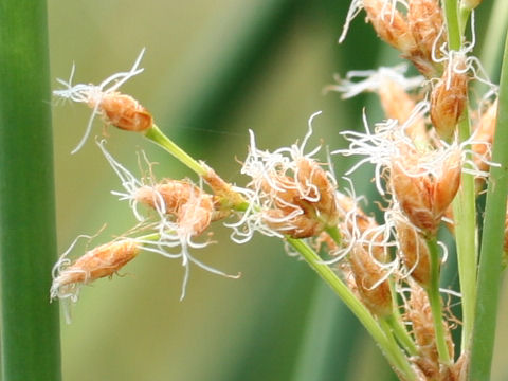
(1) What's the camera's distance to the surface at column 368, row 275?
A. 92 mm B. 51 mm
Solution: A
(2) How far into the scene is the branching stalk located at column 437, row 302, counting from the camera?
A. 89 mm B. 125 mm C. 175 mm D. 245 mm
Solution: A
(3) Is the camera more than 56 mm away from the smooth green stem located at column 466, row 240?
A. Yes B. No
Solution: A
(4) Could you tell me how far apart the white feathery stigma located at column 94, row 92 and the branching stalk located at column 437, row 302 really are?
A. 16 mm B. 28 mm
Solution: B
